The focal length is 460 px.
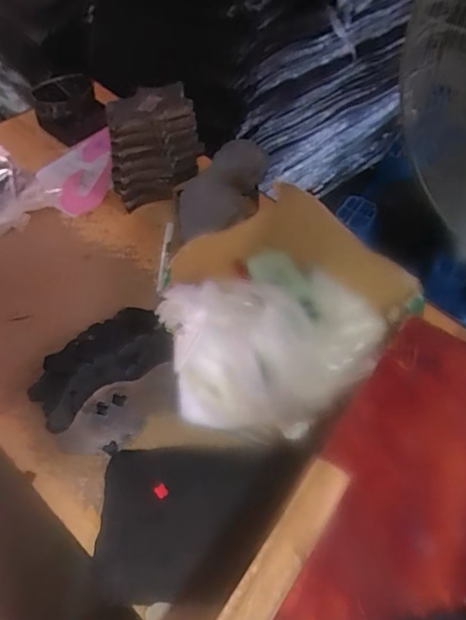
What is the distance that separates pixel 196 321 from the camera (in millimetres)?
610

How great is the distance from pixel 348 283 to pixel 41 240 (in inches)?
20.39

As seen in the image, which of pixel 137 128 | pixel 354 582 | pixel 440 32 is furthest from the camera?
pixel 440 32

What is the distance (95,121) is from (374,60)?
0.784 m

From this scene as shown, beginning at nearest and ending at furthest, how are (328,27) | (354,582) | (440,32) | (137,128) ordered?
1. (354,582)
2. (137,128)
3. (328,27)
4. (440,32)

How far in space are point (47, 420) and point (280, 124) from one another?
0.868 metres

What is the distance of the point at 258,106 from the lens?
97.6 centimetres

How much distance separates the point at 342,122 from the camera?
1353 millimetres

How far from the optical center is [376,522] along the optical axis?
42.3 centimetres

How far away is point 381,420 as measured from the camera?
483mm

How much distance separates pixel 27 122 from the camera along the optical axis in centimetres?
97.5

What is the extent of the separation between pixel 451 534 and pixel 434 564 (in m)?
0.032

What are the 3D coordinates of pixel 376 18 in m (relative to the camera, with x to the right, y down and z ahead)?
(0.324, -0.660, 1.038)

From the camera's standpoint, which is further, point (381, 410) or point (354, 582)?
point (381, 410)

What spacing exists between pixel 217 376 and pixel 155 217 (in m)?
0.382

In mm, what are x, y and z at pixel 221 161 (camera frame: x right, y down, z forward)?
(-21, -262, 811)

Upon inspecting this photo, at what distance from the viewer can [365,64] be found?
4.020 feet

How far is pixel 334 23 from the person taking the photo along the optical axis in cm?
94.9

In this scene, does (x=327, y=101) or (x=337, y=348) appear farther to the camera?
(x=327, y=101)

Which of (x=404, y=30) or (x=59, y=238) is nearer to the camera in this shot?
(x=59, y=238)

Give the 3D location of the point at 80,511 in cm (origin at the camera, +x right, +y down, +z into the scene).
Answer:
(-17.8, 23.5, 53.7)

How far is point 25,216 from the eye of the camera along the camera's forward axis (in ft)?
2.536

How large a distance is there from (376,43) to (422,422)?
105.5 cm
